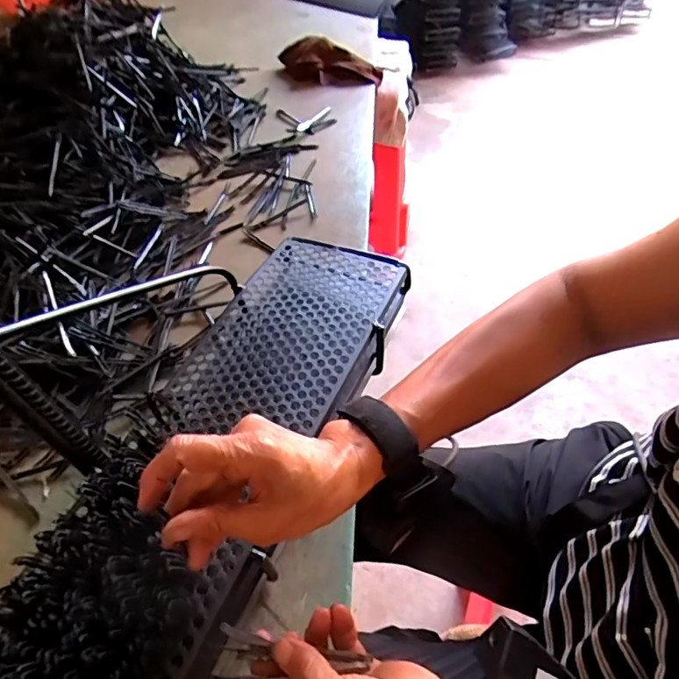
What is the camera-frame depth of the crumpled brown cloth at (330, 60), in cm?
88.4
